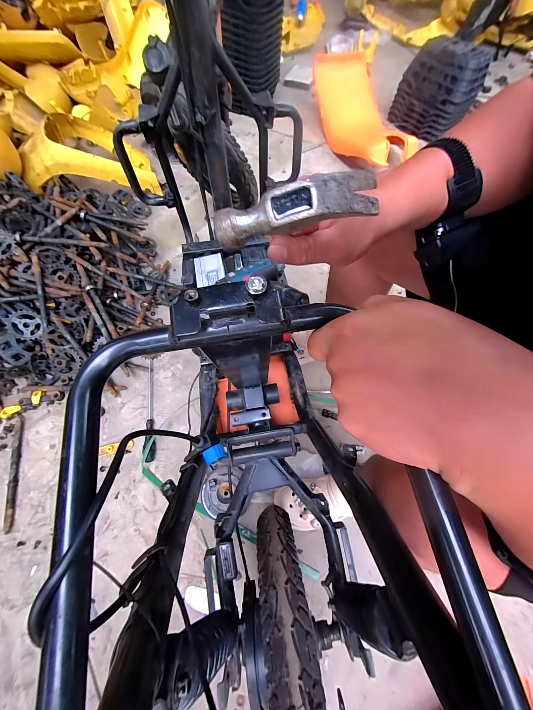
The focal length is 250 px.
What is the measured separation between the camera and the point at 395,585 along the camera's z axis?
0.600 ft

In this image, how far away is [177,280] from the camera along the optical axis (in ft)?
3.035

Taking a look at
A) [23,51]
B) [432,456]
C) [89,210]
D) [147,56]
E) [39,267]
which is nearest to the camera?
[432,456]

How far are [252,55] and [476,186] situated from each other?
1496mm

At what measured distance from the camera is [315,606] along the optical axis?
570mm

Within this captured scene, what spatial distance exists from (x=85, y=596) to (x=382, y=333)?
0.208 metres

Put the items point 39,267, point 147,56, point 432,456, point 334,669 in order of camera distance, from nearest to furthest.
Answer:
point 432,456 < point 147,56 < point 334,669 < point 39,267

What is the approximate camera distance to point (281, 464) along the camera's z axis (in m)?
0.448

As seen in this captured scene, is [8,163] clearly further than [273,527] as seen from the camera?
Yes

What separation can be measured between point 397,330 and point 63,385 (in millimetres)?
926

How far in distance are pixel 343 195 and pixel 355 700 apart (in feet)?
2.867

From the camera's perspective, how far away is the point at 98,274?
0.818 metres

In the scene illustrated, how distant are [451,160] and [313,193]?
0.668ft

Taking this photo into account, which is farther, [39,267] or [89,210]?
[89,210]

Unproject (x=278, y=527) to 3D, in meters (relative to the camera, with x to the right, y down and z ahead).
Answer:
(0.019, 0.279, 0.407)

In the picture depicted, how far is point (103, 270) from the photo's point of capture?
81.0 centimetres

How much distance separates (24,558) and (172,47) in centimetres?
110.0

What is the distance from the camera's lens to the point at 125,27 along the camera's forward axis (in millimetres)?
1308

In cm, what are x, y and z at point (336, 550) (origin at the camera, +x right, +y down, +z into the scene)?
(12.1, 33.8, 43.4)

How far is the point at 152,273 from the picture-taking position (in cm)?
90.9

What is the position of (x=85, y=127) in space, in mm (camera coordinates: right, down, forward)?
(-751, -945, 1043)

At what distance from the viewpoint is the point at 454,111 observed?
124.4cm

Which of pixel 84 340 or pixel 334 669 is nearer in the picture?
pixel 334 669
